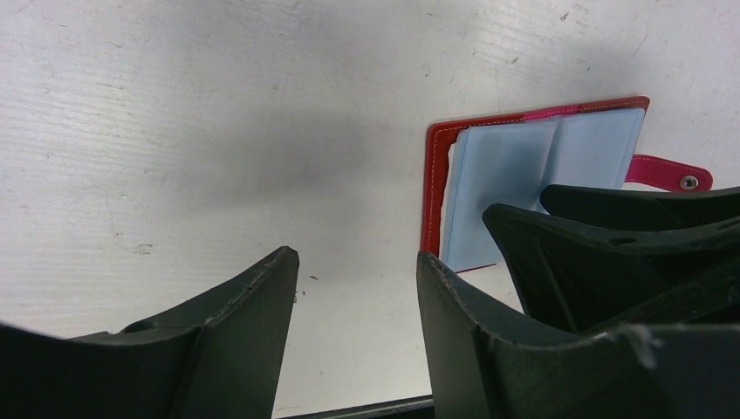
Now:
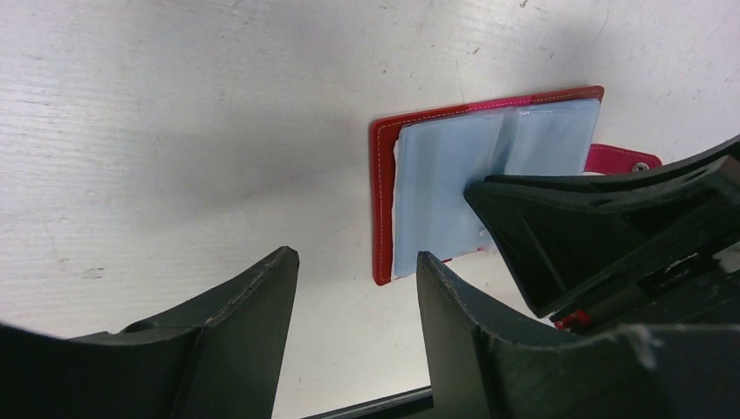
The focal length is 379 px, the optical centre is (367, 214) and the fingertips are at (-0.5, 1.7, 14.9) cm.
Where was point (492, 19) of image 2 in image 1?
[532, 30]
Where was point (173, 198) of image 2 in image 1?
[221, 183]
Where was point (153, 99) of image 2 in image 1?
[213, 88]
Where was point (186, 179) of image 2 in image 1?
[235, 166]
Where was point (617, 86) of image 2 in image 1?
[655, 102]
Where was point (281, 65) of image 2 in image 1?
[331, 64]
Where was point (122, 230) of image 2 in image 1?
[172, 210]
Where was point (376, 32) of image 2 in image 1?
[421, 37]
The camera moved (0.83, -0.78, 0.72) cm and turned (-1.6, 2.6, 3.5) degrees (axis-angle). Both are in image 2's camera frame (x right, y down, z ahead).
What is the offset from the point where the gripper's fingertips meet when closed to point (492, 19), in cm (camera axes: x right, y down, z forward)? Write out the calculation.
Same point in image 1: (532, 30)
Lens distortion: small, but the shift is too small to rely on once the turn is undone
Depth by eye ≈ 18.8 cm
Right of the camera ≈ 6.3 cm
Down from the camera ≈ -9.8 cm
Offset = (right, down, depth) - fingertips = (6.3, -9.8, 18.8) - (-0.5, 1.7, 14.9) = (6.8, -11.5, 3.9) cm
Between the fingers? no
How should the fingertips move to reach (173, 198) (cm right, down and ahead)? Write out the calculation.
Same point in image 1: (221, 183)
Lens distortion: small
With the camera's turn undone = (221, 183) rotated by (1.6, -2.6, -3.5) degrees = (199, 181)
Parallax in x = 199 - 173 = 26 px
Pixels from centre = 199 - 367 = -168 px
Depth = (focal length × move right - pixels from centre × move ahead) / parallax = (379 × 0.83 - (-168) × 0.72) / 26 = (314.57 - (-120.96)) / 26 = 435.53 / 26 = 16.8 cm
Right of the camera = (x - centre x) × depth / focal length = (173 - 367) × 16.8 / 379 = -8.6 cm
Down from the camera = (y - centre y) × depth / focal length = (198 - 214) × 16.8 / 379 = -0.7 cm
Offset = (right, down, depth) - fingertips = (-8.6, -0.7, 16.8) - (-0.5, 1.7, 14.9) = (-8.1, -2.4, 1.9) cm
Between the fingers? no
